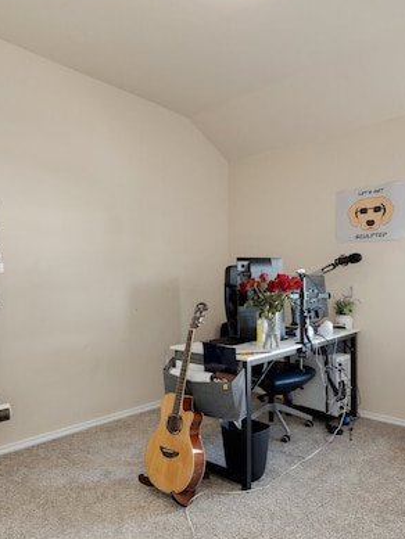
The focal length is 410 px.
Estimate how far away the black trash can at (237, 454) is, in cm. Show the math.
Edge pixels: (253, 420), (253, 481)
Real size ≈ 35.5 cm
Apparent size = 481 - 420 = 61 px
Depth = focal length · real size / apparent size = 410 · 35.5 / 61 = 238.6 cm
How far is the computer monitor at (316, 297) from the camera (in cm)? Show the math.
Edge pixels: (314, 272), (318, 321)
Real size ≈ 37.6 cm
Apparent size = √((318 - 314)² + (321 - 272)²) = 49 px
Depth = focal length · real size / apparent size = 410 · 37.6 / 49 = 314.6 cm
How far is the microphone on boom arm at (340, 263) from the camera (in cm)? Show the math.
Edge pixels: (319, 270), (362, 256)
Real size ≈ 38.0 cm
Apparent size = √((362 - 319)² + (270 - 256)²) = 45 px
Depth = focal length · real size / apparent size = 410 · 38.0 / 45 = 346.2 cm
